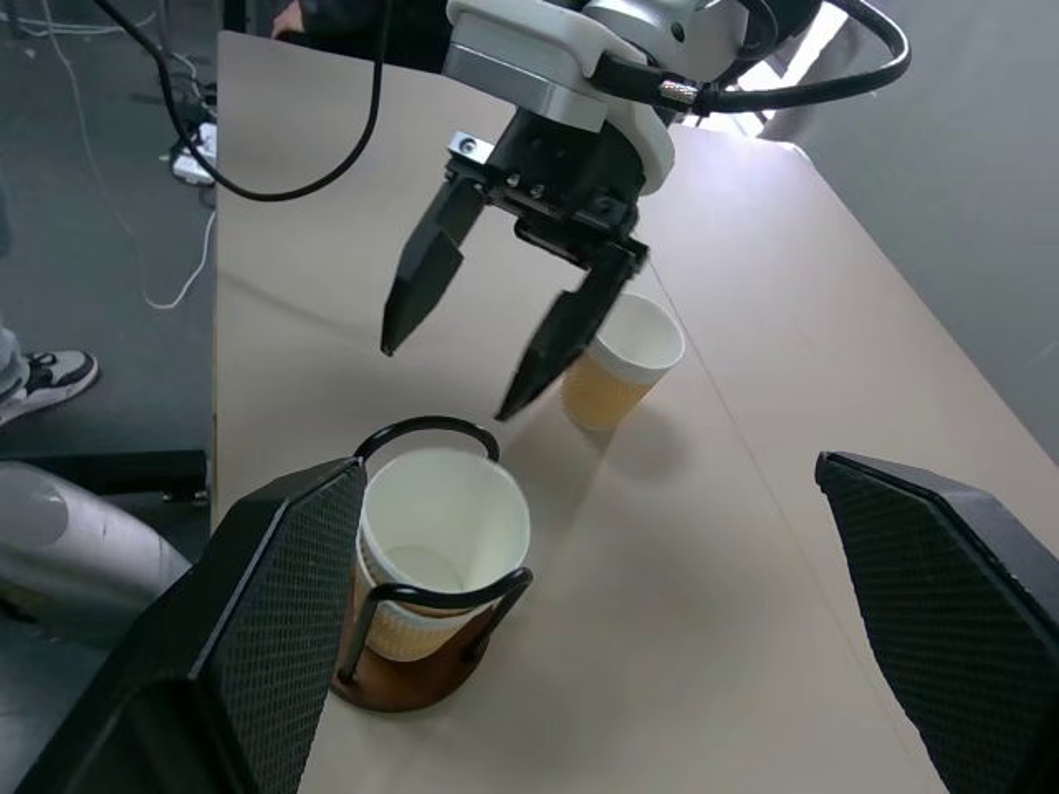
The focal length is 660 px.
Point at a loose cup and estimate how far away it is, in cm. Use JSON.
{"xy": [622, 363], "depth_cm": 42.5}
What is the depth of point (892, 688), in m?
0.084
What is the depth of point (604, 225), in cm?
24.9
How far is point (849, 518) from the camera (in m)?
0.096
